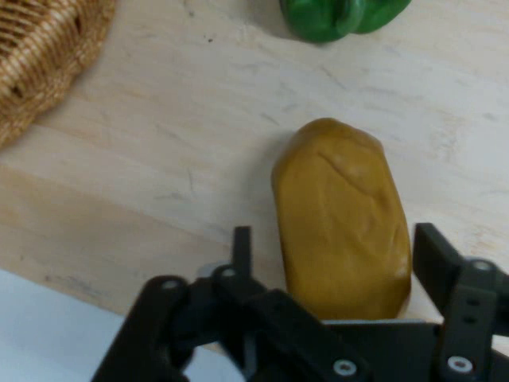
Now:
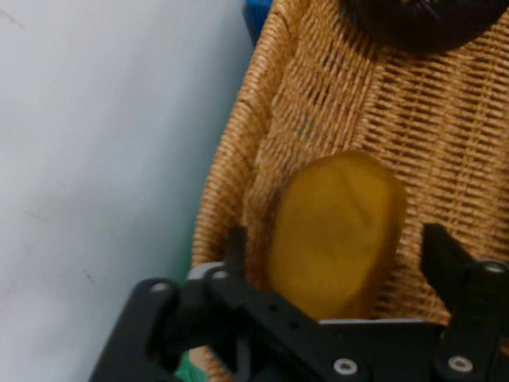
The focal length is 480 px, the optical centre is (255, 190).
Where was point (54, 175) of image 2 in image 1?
out of view
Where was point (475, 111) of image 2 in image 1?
out of view
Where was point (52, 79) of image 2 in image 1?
out of view
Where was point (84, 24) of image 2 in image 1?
out of view
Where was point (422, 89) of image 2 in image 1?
out of view
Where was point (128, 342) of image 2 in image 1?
on the gripper
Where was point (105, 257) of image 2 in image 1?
out of view
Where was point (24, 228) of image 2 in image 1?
out of view
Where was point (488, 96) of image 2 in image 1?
out of view
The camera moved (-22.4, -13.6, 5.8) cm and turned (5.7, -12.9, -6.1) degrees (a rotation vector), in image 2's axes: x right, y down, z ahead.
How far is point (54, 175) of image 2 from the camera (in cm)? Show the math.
Same point in image 1: out of view, so can't triangulate
Estimated depth ≈ 29.8 cm
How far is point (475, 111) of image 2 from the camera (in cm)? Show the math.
Same point in image 1: out of view, so can't triangulate
Estimated depth ≈ 25.9 cm
